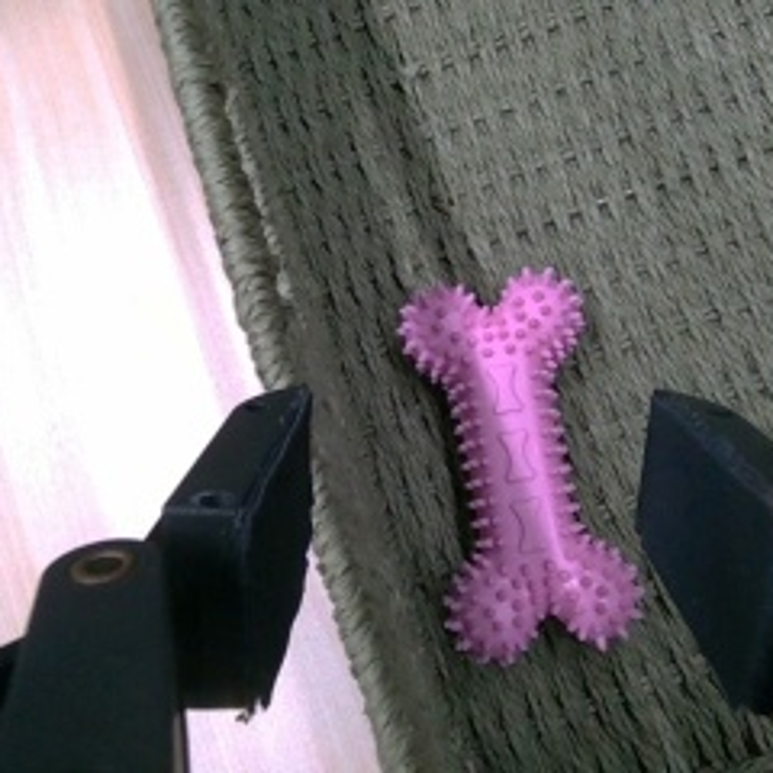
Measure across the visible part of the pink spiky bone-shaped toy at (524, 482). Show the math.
Actual size ≈ 9.5 cm
Edges: (496, 302), (545, 617)
Apparent size = √((545 − 496)² + (617 − 302)²) = 319 px
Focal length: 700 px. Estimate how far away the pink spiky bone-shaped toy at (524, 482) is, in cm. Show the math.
Distance = focal length × actual size / apparent size = 700 × 9.5 / 319 = 20.8 cm
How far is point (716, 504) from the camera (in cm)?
8.1
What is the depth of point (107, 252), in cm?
26.6
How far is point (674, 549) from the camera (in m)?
0.092
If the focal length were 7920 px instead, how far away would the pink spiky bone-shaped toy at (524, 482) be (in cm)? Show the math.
Distance = focal length × actual size / apparent size = 7920 × 9.5 / 319 = 235.9 cm
